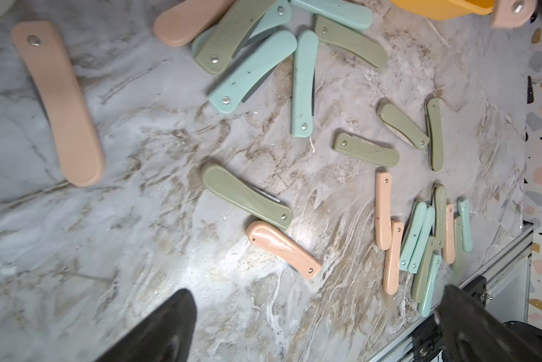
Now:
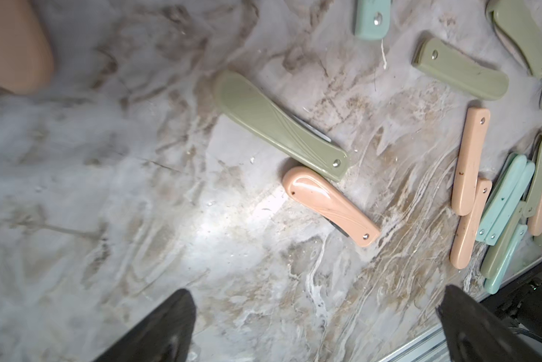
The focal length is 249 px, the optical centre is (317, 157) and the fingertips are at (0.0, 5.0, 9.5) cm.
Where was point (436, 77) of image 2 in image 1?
[349, 155]
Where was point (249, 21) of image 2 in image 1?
[224, 133]
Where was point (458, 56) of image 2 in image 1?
[360, 141]
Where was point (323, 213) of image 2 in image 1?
[276, 253]
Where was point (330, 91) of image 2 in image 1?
[278, 169]
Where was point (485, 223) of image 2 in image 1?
[405, 255]
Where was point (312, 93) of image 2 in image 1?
[265, 171]
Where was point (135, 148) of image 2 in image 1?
[145, 215]
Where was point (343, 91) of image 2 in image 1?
[287, 168]
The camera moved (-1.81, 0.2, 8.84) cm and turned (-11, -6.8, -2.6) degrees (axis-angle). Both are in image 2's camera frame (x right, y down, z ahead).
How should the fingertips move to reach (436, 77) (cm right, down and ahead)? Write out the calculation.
Match in image 1: (349, 155)
Lens distortion: small
Corrected for the turn = (349, 155) rotated by (11, 6.8, 2.6) degrees = (382, 108)
Shift in x = 382 − 436 = -54 px
Pixels from centre = 382 − 317 = 65 px
Depth = (focal length × move right − pixels from centre × move ahead) / shift = (249 × (-1.81) − 65 × 8.84) / (-54) = (-450.69 − 574.6) / (-54) = -1025.29 / (-54) = 19.0 cm
Right of the camera ≈ 9.1 cm
Down from the camera ≈ -5.8 cm
Offset = (right, down, depth) − fingertips = (9.1, -5.8, 19.0) − (0.0, 5.0, 9.5) = (9.1, -10.8, 9.5) cm
Would the fingertips close on that exact spot? no
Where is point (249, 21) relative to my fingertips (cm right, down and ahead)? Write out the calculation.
Match in image 1: (224, 133)
Lens distortion: small, but non-square pixels can throw off triangulation
Estimated depth ≈ 13.4 cm
Right of the camera ≈ -3.7 cm
Down from the camera ≈ -6.9 cm
Offset = (right, down, depth) − fingertips = (-3.7, -6.9, 13.4) − (0.0, 5.0, 9.5) = (-3.7, -11.9, 3.9) cm
Would the fingertips close on that exact spot? no
